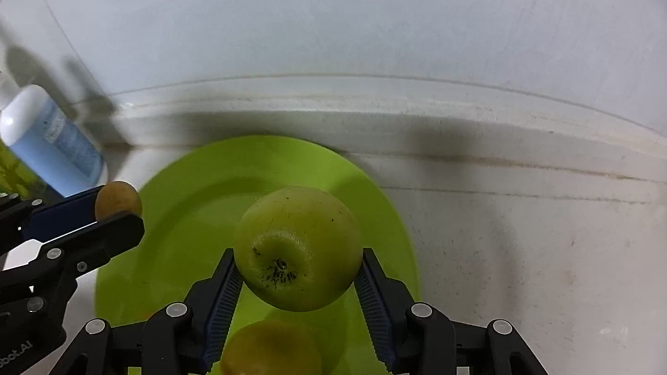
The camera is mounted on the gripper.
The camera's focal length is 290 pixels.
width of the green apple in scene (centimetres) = 4.7
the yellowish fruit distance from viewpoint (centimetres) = 10.4
